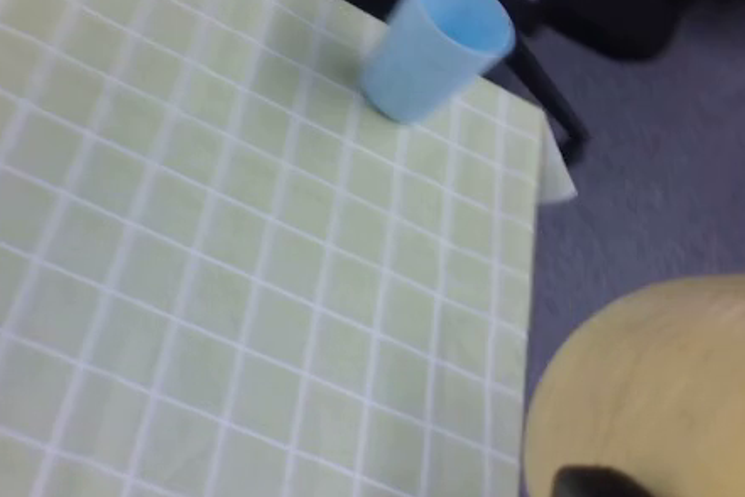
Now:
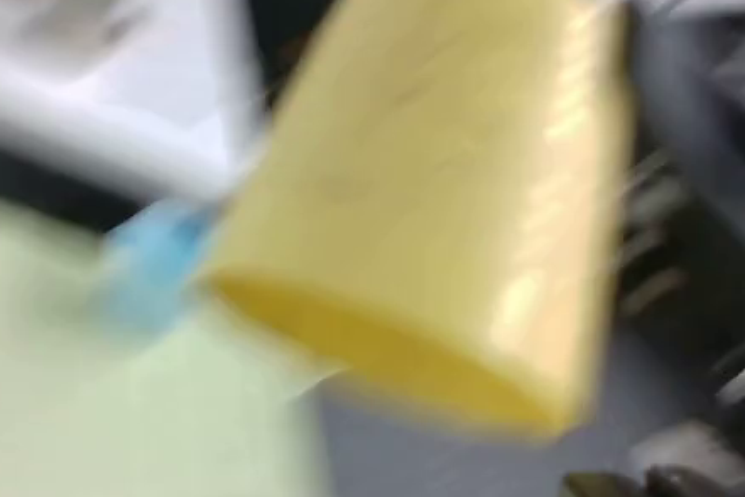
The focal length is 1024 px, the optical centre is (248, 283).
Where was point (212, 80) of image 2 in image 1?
out of view
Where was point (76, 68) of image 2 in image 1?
out of view
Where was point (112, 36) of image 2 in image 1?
out of view
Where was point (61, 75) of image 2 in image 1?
out of view
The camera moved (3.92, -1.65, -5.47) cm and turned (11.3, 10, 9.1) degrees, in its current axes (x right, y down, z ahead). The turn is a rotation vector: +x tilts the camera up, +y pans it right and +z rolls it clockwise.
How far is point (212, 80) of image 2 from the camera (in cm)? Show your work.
In image 1: out of view, so can't triangulate
Depth ≈ 133.5 cm
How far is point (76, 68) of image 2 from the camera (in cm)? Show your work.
In image 1: out of view, so can't triangulate
Depth ≈ 118.8 cm
